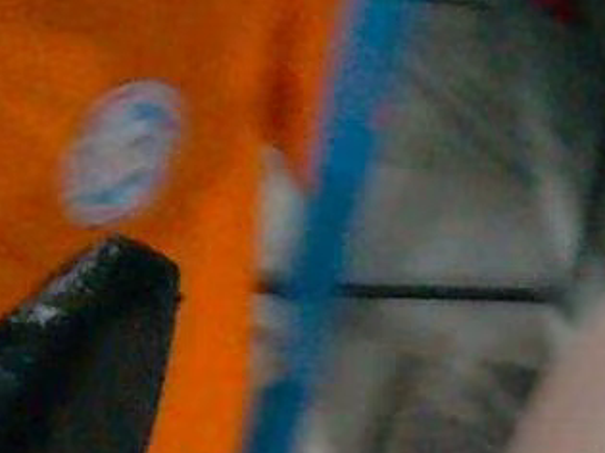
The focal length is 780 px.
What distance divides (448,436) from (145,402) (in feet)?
2.53

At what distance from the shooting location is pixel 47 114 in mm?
304

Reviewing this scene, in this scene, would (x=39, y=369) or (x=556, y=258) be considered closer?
(x=39, y=369)

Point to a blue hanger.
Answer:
(348, 127)

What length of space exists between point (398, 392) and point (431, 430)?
0.06 metres

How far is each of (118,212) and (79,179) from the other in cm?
3.3

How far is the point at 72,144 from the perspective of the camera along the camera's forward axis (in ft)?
1.06

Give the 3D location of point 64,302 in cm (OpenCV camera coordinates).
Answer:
(-2.3, 0.8, 7.8)

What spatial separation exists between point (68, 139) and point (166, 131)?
4.9 cm

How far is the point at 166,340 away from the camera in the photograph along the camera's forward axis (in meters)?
0.10

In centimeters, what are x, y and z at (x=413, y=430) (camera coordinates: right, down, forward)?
(12.0, 21.9, 82.0)

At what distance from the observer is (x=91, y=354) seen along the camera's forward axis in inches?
2.85

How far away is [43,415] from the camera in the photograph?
0.07 meters

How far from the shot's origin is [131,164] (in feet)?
1.16

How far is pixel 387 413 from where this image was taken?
2.731 ft

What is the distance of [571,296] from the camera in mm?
886
